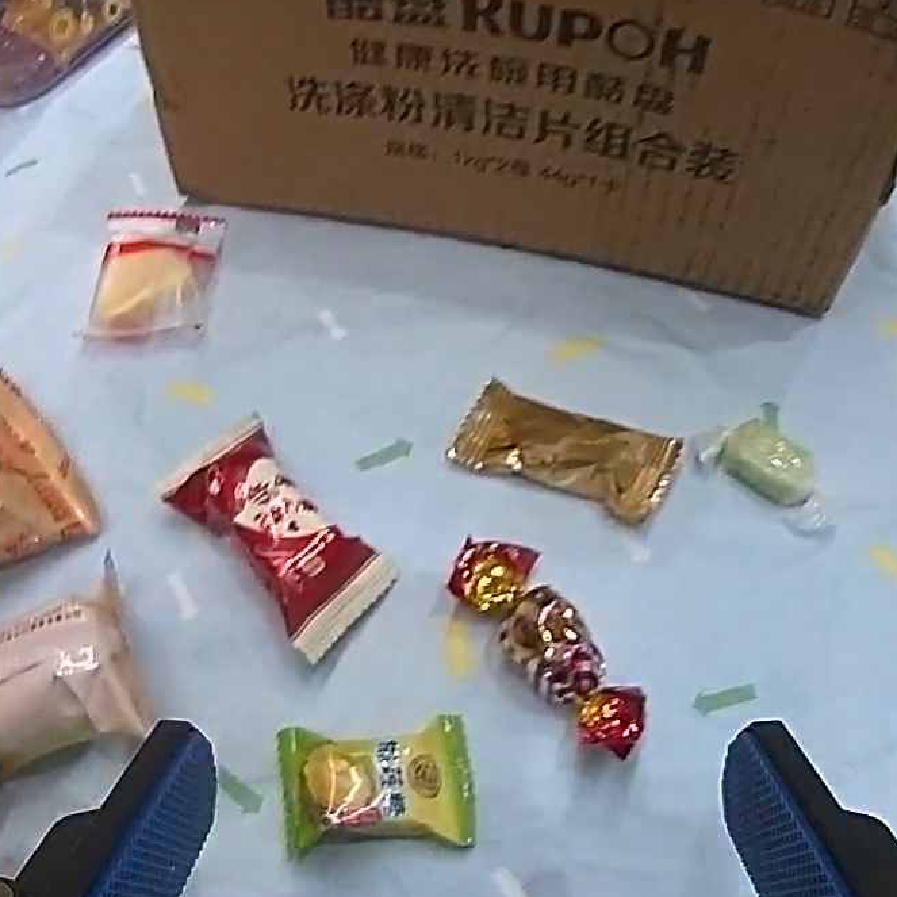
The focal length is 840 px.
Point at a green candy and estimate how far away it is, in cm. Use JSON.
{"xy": [376, 786], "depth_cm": 17.1}
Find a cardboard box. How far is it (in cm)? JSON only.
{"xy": [540, 31], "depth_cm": 19.4}
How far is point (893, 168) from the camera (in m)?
0.200
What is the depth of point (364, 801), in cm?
16.9
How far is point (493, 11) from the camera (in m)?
0.191
